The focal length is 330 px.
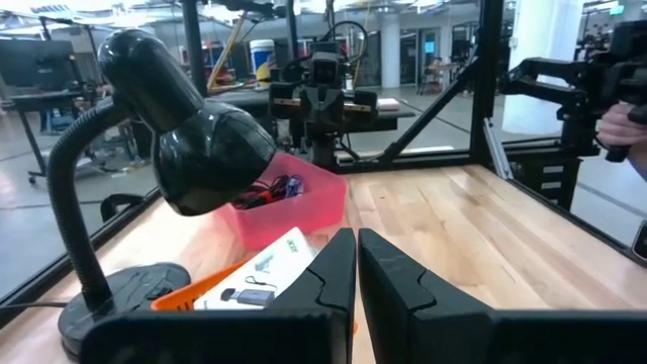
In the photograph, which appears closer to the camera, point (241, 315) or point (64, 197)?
point (241, 315)

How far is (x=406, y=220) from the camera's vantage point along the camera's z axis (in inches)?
20.10

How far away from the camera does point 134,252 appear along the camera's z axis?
49.3 cm

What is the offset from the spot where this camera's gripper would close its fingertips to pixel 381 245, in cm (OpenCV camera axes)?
(0.5, -0.3, -2.0)

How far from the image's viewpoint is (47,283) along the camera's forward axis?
0.43 m

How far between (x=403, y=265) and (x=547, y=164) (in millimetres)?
779

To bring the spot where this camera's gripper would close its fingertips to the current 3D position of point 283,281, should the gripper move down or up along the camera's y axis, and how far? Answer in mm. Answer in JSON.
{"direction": "down", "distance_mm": 61}

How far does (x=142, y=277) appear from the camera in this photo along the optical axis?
1.238ft

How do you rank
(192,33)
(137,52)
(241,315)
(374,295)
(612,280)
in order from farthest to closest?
(192,33)
(612,280)
(137,52)
(374,295)
(241,315)

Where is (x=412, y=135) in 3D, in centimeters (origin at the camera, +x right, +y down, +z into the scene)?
(19.6, -11.3, 74.2)

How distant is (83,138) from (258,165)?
0.499 feet

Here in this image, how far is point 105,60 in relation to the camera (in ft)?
0.81

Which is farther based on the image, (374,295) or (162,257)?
(162,257)

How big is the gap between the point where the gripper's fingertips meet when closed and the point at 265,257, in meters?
0.21

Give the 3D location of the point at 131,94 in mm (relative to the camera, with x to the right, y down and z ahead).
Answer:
(-157, -74, 262)

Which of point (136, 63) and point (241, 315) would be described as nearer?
point (241, 315)

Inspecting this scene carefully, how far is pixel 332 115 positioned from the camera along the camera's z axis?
1.814ft

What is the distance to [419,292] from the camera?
0.209 feet

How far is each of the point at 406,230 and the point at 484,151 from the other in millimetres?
370

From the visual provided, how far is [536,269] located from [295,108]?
0.43 metres

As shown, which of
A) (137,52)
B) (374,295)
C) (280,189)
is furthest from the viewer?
(280,189)

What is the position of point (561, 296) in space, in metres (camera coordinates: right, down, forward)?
(0.243, 0.114, 0.334)

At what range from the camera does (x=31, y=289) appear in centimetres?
41.3

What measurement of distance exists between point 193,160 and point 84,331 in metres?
0.19

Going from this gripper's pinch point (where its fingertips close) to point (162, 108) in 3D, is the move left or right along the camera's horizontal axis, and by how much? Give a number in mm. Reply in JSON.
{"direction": "left", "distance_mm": 149}

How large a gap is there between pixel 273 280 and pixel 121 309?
174mm

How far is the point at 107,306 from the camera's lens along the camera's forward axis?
0.33m
